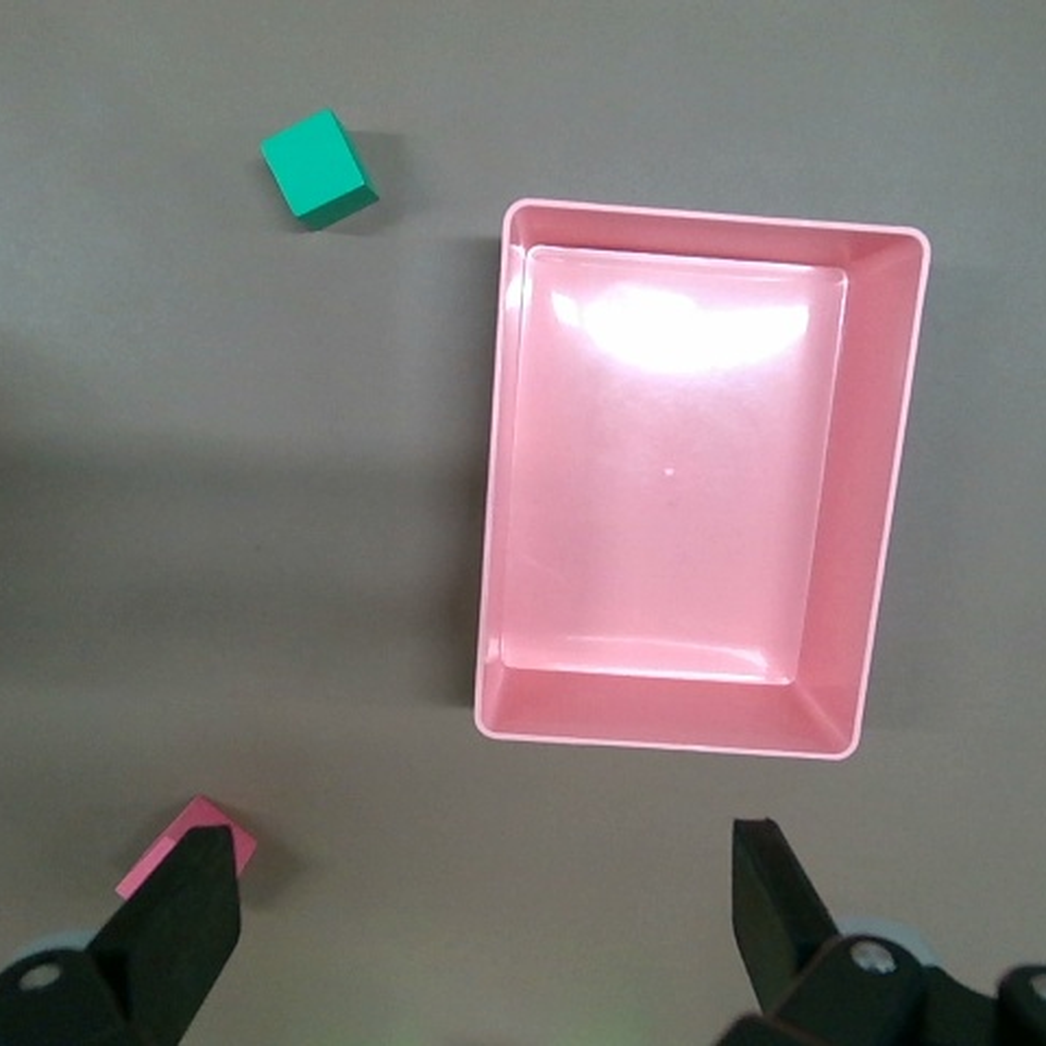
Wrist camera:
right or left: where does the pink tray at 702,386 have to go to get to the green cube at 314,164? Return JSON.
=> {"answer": "left"}
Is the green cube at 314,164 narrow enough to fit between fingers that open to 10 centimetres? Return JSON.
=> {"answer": true}
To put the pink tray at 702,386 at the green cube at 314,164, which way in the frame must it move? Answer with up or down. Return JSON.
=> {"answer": "up"}
